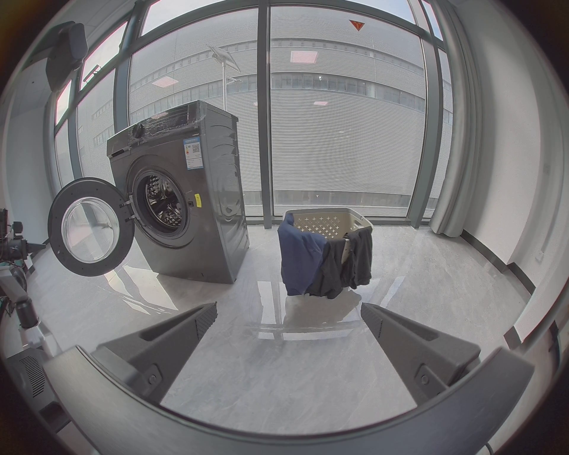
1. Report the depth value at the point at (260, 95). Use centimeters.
82.9cm
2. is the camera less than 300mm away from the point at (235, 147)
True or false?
false
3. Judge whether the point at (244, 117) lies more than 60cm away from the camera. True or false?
true
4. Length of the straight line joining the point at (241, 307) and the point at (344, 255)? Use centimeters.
52.2cm
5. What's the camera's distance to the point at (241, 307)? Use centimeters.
65.8cm
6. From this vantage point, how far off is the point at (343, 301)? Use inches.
26.6in
